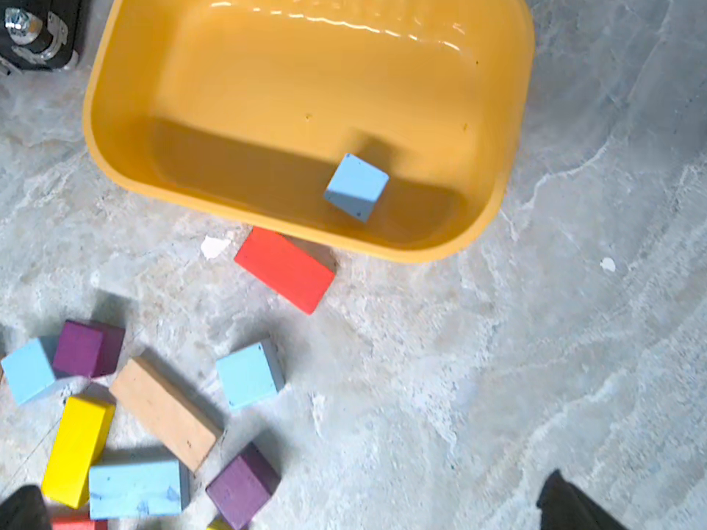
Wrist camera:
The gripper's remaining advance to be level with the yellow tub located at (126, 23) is 0.284 m.
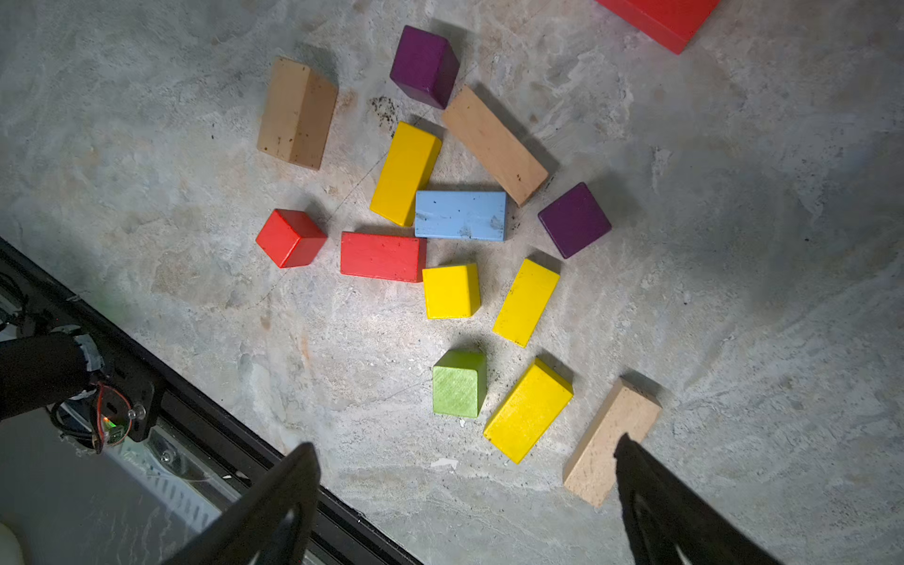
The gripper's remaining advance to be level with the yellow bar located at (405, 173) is 0.158 m.
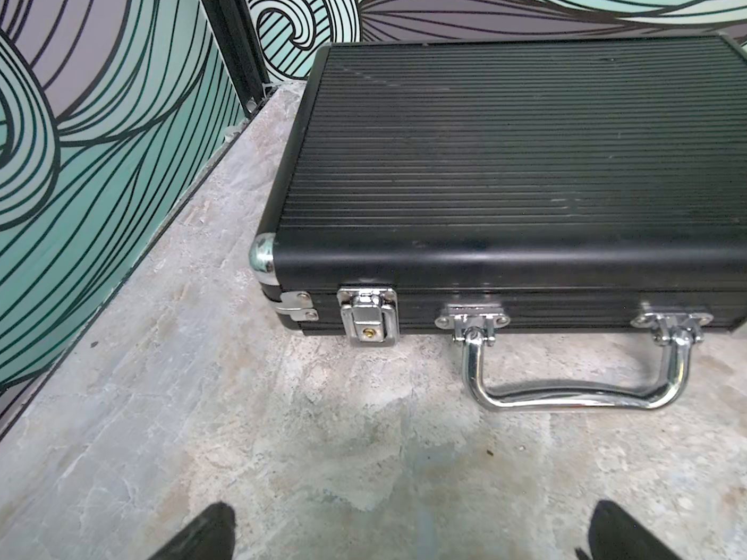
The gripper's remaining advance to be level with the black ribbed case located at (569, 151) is 0.138 m.
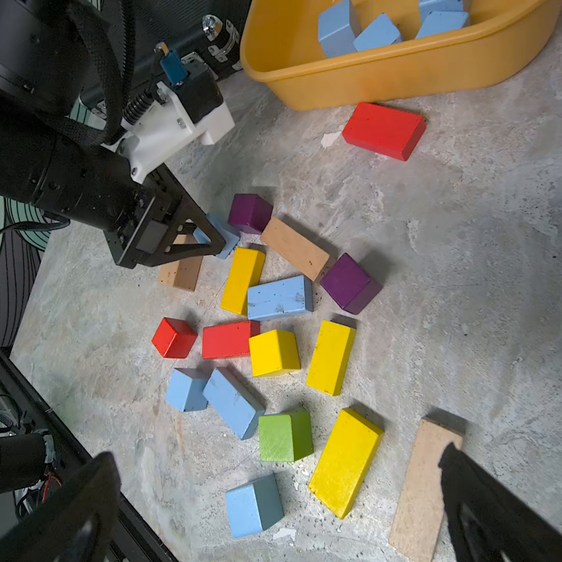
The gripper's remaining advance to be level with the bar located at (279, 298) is 0.185 m.
